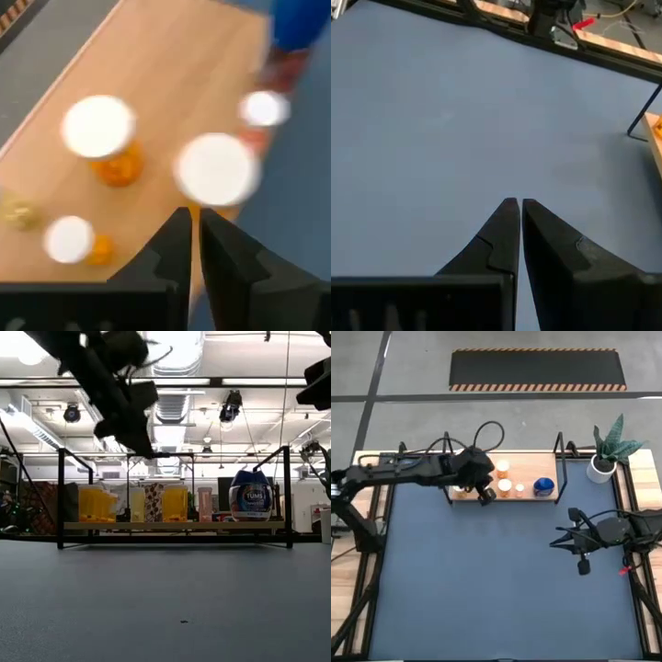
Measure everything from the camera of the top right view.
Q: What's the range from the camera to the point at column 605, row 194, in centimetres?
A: Its depth is about 36.8cm.
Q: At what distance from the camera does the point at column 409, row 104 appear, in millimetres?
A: Maybe 399mm.
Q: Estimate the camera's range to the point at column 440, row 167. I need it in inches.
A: Close to 13.2in.
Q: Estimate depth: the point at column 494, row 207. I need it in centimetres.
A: About 31.6cm from the camera.
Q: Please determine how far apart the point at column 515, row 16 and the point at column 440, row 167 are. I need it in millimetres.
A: Looks like 475mm.
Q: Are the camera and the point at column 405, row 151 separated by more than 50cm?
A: No.
